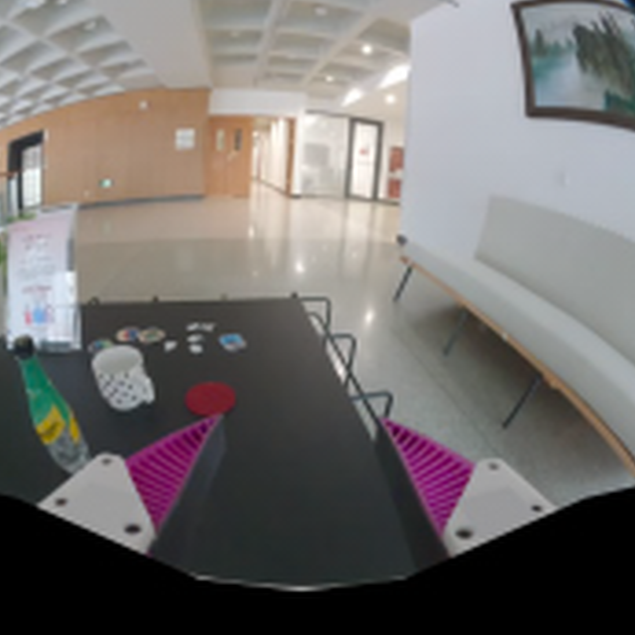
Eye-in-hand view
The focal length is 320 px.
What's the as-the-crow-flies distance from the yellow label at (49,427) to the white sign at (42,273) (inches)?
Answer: 18.2in.
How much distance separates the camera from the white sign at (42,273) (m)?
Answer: 0.520m.
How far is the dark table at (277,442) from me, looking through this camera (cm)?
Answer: 45.4cm.
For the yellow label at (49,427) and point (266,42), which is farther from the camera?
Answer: Point (266,42).
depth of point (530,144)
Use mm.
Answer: 1542mm.
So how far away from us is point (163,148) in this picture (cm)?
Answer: 592.4cm.
